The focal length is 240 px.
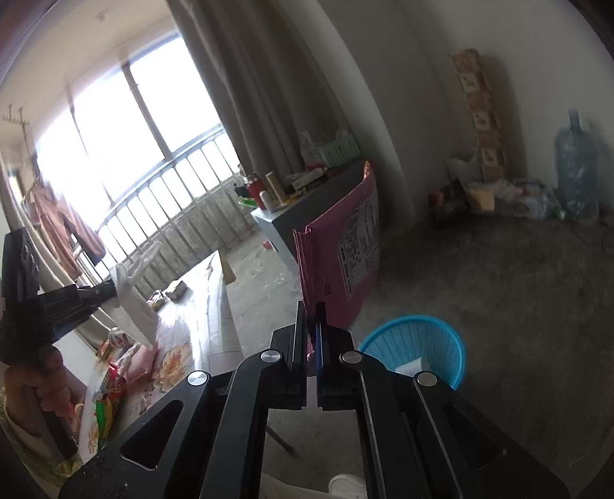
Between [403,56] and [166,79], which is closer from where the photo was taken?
[403,56]

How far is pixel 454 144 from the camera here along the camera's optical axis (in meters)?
1.16

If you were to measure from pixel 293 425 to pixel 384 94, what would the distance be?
138.1 centimetres

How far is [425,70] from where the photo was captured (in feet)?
3.10

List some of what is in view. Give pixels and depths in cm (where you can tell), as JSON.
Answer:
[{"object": "blue basket", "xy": [415, 348], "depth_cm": 55.7}, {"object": "pink snack packet", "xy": [343, 245]}]

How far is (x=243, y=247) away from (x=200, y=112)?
4.667ft

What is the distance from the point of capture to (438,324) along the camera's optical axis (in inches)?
18.78

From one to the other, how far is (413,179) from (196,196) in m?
1.81

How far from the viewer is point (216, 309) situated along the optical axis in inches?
17.10

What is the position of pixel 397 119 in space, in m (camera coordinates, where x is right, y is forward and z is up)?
(0.431, 0.971, 0.632)

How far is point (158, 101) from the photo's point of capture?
65.26 inches

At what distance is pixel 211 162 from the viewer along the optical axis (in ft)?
6.42

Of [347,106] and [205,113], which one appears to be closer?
[347,106]

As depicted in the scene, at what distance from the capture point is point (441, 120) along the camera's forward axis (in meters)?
1.08

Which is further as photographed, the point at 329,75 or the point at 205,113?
the point at 205,113

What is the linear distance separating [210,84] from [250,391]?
1291 millimetres

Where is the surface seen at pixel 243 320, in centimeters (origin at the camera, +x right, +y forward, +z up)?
(-33.3, 118.2, -37.1)

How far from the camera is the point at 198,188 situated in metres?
1.99
